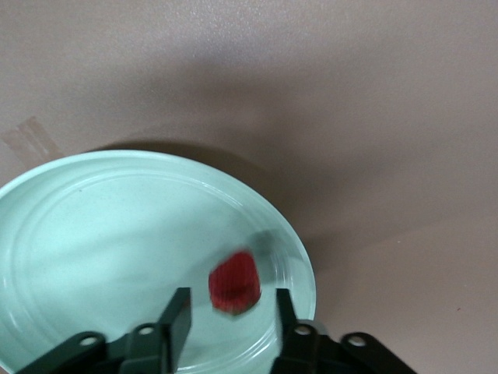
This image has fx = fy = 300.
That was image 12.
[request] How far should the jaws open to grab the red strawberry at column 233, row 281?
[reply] 2.9 cm
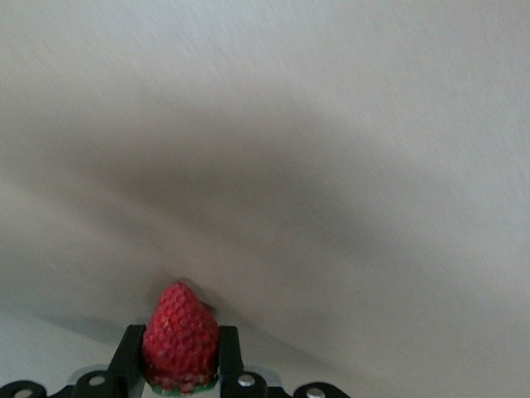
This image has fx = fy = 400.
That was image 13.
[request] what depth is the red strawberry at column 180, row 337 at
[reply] 14.0 cm
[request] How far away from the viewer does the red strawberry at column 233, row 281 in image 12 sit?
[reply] 17.0 cm
